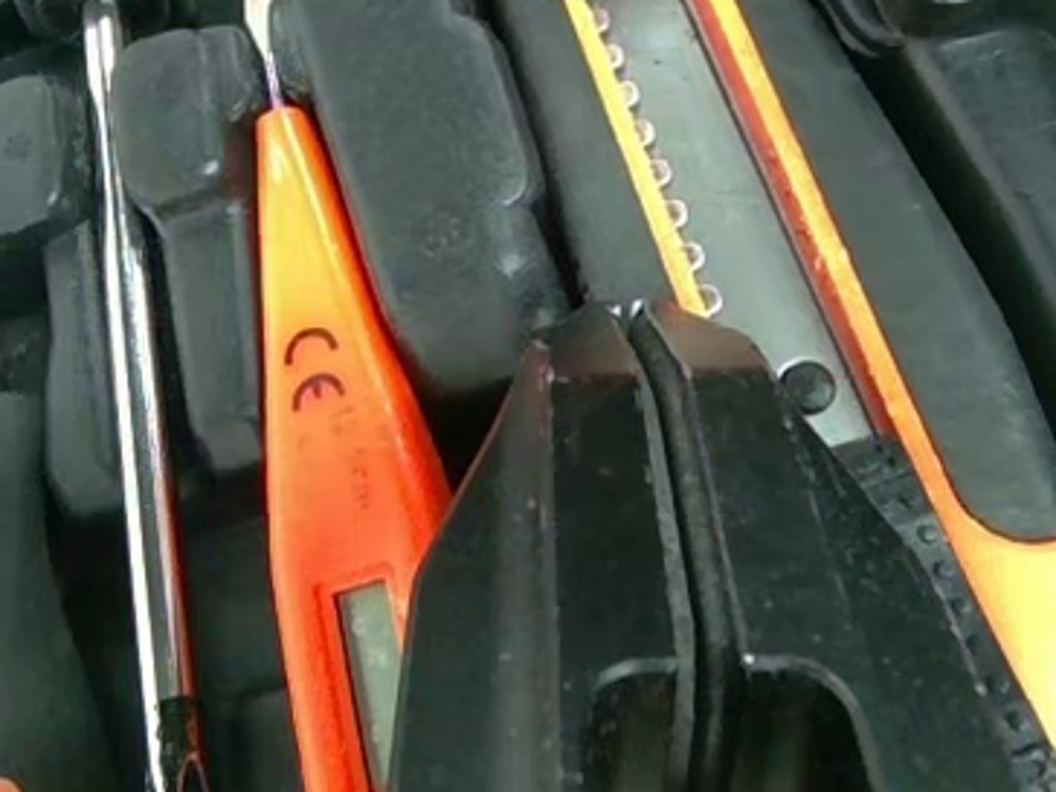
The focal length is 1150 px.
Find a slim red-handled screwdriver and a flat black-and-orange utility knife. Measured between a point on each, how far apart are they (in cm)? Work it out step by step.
Slim red-handled screwdriver: pixel (337, 459), depth: about 10.7 cm
Flat black-and-orange utility knife: pixel (828, 227), depth: about 10.9 cm
Offset in the image plane: about 5.1 cm
Depth offset = 10.9 - 10.7 = 0.2 cm
Distance = sqrt(offset in the image plane^2 + depth offset^2) = sqrt(5.1^2 + 0.2^2) = 5.1 cm
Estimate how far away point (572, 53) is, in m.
0.122
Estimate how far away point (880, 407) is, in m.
0.103
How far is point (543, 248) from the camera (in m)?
0.114
